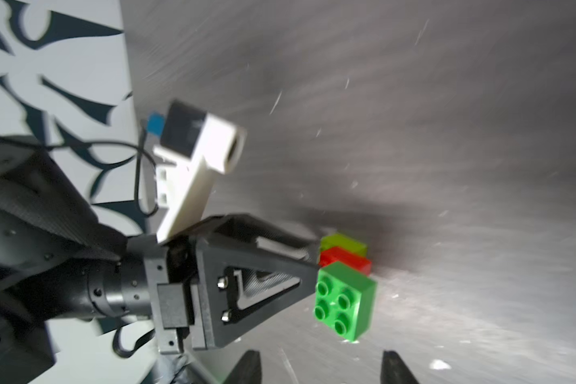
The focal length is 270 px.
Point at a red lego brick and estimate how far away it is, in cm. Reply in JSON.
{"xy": [336, 253], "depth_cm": 19.4}
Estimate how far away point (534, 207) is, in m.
0.142
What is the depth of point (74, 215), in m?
0.163
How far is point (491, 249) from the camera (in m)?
0.157
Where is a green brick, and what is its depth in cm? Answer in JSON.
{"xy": [344, 286], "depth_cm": 15.7}
